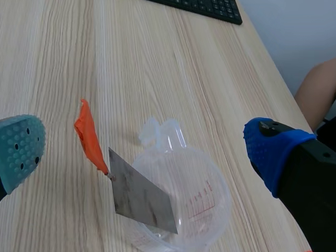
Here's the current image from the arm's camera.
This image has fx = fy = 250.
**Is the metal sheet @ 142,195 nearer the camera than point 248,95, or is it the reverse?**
Going with the metal sheet @ 142,195.

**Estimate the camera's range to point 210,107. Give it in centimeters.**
Approximately 40.3 centimeters.

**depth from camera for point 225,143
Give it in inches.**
Roughly 14.6 inches from the viewpoint.

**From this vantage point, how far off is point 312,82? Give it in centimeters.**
Point 312,82 sits about 56.6 centimeters away.

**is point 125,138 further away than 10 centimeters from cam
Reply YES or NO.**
YES

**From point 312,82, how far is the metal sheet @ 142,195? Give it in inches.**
21.1 inches

